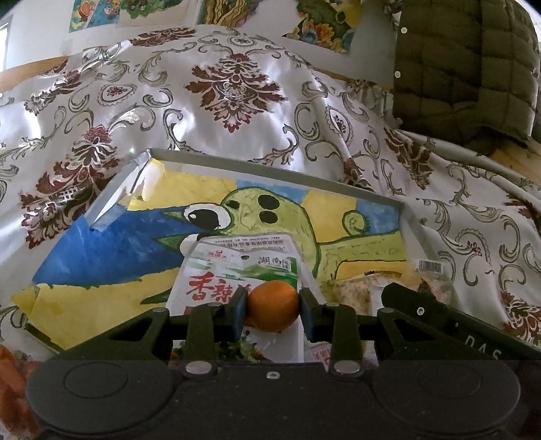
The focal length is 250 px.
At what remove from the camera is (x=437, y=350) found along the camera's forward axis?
0.058 meters

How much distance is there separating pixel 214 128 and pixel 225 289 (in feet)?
0.835

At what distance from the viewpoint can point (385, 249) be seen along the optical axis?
284 millimetres

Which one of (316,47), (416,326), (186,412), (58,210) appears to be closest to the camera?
(186,412)

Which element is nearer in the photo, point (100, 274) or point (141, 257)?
point (100, 274)

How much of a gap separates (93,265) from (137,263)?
4.0 centimetres

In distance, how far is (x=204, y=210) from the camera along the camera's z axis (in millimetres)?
266

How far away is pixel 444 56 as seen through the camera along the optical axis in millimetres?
385

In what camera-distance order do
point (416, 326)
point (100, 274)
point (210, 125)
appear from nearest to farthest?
1. point (416, 326)
2. point (100, 274)
3. point (210, 125)

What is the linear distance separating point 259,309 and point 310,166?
10.91 inches

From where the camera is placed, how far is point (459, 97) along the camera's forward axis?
16.22 inches

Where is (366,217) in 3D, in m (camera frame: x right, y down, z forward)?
(0.121, -0.020, 0.313)

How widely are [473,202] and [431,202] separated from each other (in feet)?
0.338

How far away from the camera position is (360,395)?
4.7 centimetres

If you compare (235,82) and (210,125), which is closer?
(210,125)

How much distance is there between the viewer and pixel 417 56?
1.473ft

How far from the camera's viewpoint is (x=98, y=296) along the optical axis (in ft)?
0.524

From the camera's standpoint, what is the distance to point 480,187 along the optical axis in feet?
1.124

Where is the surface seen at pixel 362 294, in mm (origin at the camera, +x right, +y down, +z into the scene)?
(75, 52, 200)

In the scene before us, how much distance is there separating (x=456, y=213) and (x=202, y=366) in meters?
0.391

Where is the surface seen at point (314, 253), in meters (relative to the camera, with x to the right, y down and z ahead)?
(0.042, 0.021, 0.257)

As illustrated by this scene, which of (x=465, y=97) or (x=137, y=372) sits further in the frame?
(x=465, y=97)

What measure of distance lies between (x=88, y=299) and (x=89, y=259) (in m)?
0.035
